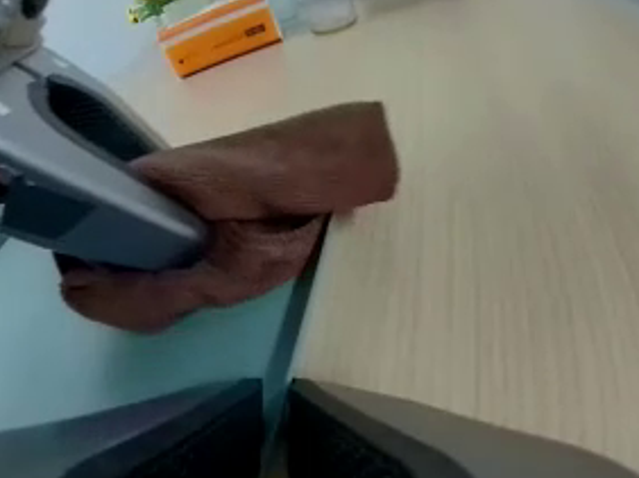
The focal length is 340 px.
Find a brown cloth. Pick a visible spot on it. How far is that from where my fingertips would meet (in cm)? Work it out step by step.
Where the fingertips would meet: at (261, 377), depth ~ 10.7 cm
Brown cloth: at (266, 186), depth ~ 12.7 cm
Ahead = object depth - fingertip depth = 12.7 - 10.7 = 2.0 cm
Right of the fingertips ~ 0.1 cm
Down from the fingertips ~ -6.4 cm
Straight-line distance = sqrt(ahead**2 + right**2 + down**2) = sqrt(2.0**2 + 0.1**2 + (-6.4)**2) = 6.7 cm
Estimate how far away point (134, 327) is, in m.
0.139
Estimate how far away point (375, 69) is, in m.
0.286
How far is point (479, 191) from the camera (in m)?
0.151
